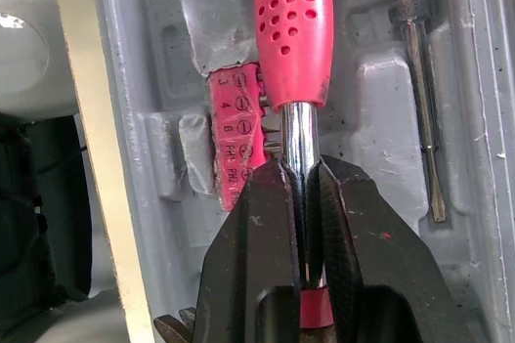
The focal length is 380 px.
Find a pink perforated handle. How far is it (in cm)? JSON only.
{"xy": [293, 8], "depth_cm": 10.2}
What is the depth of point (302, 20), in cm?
10.1
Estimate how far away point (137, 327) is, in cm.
17.2
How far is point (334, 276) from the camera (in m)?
0.074
